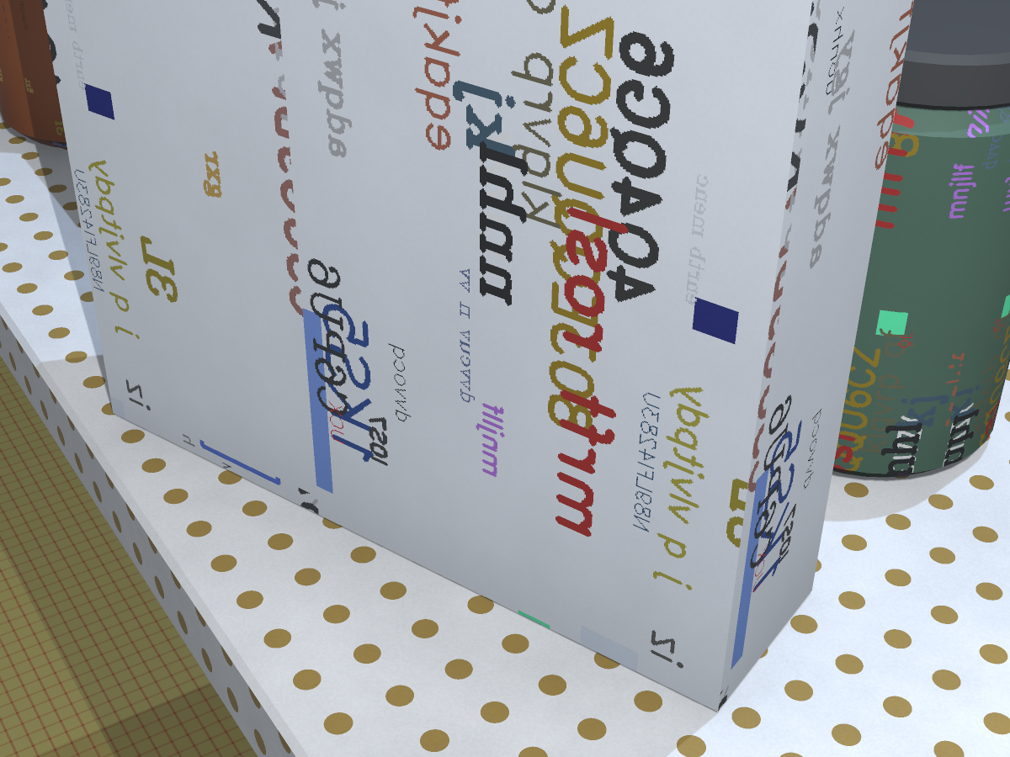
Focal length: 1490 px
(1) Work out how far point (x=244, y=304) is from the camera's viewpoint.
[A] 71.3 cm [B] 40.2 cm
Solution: B
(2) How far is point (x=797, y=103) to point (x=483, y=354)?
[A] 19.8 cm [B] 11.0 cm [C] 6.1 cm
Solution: B
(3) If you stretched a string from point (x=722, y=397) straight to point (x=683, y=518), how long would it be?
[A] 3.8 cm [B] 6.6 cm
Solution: A
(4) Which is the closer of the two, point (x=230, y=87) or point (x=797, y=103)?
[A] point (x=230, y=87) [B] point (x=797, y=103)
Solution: B
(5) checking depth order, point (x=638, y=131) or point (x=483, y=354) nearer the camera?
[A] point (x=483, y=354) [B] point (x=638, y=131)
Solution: B
